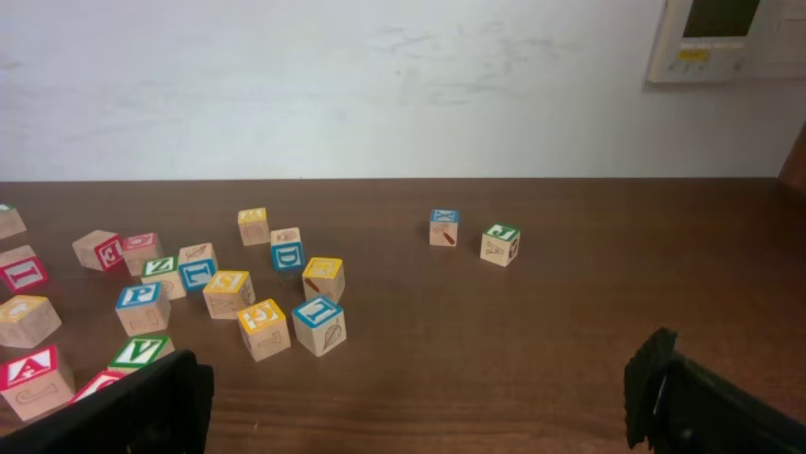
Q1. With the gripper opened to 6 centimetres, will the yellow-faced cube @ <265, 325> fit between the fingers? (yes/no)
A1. yes

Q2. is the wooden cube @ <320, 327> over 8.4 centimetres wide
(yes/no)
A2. no

